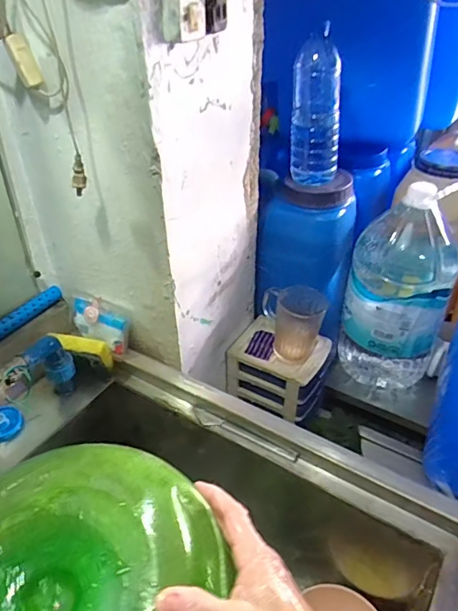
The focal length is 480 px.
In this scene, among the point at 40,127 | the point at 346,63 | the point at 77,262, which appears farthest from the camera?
the point at 346,63

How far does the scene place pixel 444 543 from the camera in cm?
55.2

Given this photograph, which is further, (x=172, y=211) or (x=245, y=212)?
(x=245, y=212)

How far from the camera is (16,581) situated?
35.3cm

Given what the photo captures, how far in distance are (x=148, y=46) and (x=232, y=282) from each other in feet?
1.423

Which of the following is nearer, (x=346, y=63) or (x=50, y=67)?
(x=50, y=67)

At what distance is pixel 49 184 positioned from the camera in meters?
0.707

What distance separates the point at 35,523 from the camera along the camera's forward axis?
377 millimetres

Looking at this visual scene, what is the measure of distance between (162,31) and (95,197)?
0.243 m

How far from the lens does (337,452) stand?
0.623 metres

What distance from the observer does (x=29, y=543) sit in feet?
1.209

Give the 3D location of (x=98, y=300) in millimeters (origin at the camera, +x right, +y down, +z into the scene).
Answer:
(-212, -9, 774)

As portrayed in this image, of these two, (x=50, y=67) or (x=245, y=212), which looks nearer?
(x=50, y=67)

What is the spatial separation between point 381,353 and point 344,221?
0.927 feet

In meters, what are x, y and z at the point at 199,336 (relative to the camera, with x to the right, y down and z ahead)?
(-0.051, 0.053, 0.810)

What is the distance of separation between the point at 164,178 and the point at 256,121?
235 millimetres

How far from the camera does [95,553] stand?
0.359 metres

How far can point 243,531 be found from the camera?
37.8cm

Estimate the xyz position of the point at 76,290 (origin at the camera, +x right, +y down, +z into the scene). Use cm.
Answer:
(-25.8, -2.6, 80.6)

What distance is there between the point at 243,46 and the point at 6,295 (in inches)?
21.17

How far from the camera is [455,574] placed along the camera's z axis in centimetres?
52.1

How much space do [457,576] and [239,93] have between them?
0.663m

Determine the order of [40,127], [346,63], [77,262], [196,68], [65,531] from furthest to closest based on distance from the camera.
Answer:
[346,63], [77,262], [40,127], [196,68], [65,531]
